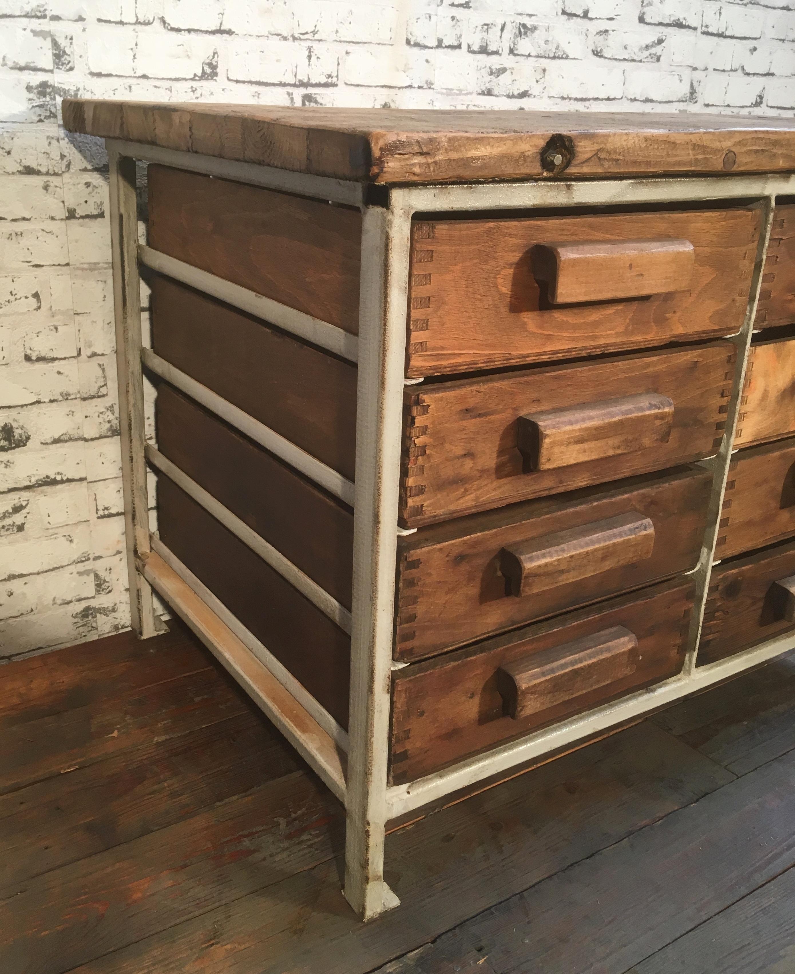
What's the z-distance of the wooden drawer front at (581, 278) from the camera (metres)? 1.454
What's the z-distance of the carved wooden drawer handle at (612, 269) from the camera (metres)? 1.478
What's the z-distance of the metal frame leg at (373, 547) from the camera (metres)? 1.471
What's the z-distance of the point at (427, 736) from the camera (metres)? 1.586
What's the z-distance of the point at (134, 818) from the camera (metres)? 1.784
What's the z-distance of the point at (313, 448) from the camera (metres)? 1.586
